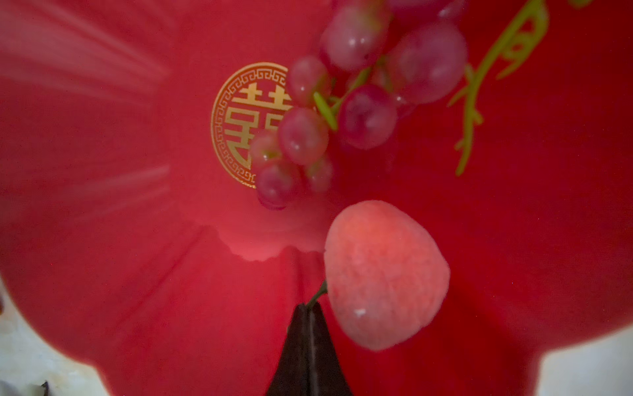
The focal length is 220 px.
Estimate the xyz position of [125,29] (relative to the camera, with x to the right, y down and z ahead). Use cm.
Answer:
(-9.2, -7.5, 11.2)

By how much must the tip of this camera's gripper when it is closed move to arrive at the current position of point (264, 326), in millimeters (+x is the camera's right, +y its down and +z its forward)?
(-20, 13, 14)

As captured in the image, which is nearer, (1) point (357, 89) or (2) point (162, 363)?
(1) point (357, 89)

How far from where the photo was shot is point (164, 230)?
129 mm

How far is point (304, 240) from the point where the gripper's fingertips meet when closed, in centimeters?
3.5

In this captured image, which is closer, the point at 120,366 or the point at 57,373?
the point at 120,366

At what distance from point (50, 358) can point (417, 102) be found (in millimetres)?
319

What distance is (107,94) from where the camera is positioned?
4.60 inches

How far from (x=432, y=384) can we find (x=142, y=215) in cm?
15.1

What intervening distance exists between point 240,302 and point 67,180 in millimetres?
105

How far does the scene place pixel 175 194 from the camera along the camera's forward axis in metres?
0.132

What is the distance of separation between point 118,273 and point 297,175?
4.32 inches

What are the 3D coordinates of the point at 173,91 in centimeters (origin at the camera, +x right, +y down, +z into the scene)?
(-7.5, -5.1, 12.4)

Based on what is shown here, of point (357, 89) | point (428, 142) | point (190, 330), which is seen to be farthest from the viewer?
point (190, 330)

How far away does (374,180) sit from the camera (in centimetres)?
10.5

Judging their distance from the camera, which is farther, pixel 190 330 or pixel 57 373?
pixel 57 373

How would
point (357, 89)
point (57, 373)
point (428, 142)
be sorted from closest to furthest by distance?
point (357, 89) → point (428, 142) → point (57, 373)

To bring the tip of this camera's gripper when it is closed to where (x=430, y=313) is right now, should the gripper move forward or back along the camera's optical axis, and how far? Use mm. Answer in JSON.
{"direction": "back", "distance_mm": 35}

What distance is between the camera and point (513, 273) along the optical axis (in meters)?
0.064

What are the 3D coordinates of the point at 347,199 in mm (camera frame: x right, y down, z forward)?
(20, 5, 110)

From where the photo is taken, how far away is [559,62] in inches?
2.22

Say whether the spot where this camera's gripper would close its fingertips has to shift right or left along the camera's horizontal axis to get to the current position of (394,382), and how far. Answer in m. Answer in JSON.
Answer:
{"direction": "right", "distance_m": 0.031}

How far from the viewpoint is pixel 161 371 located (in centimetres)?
10.1

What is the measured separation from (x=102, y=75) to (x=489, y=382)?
19.6 centimetres

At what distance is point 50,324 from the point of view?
103mm

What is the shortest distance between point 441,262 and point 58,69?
0.178m

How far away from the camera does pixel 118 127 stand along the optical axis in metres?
0.122
